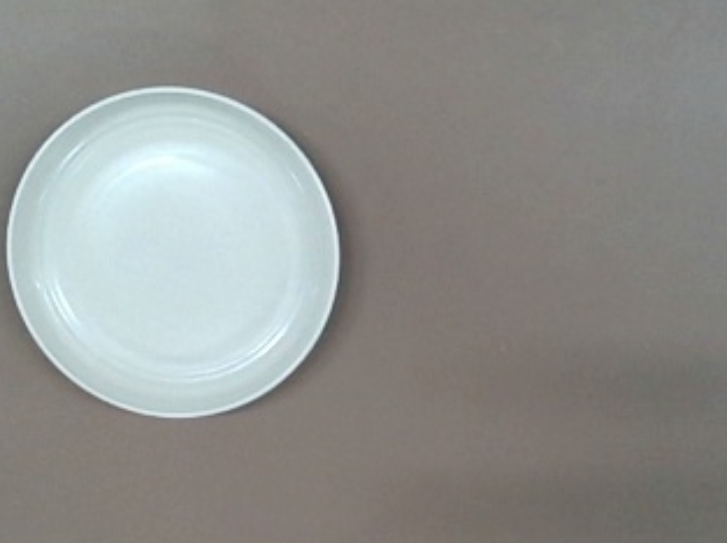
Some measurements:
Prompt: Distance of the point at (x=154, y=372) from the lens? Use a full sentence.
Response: Along the camera's viewing axis, the point at (x=154, y=372) is 56.3 centimeters out.

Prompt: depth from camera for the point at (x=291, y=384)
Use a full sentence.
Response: The range from the camera to the point at (x=291, y=384) is 57.8 centimeters.

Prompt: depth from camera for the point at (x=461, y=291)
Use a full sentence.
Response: Relative to the camera, the point at (x=461, y=291) sits at a depth of 57.7 centimeters.

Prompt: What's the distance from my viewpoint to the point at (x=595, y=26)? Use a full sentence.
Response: The photo places the point at (x=595, y=26) at a depth of 55.9 centimeters.

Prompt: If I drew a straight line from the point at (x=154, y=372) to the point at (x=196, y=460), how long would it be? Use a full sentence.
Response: From the point at (x=154, y=372) to the point at (x=196, y=460) it is 6.8 centimeters.

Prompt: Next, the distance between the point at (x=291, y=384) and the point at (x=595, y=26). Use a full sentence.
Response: The distance of the point at (x=291, y=384) from the point at (x=595, y=26) is about 28.5 centimeters.

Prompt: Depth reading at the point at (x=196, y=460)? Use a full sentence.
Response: The estimated depth of the point at (x=196, y=460) from the camera is 58.2 centimeters.

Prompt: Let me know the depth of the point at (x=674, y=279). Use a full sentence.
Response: The point at (x=674, y=279) appears at a camera distance of 58.4 centimeters.

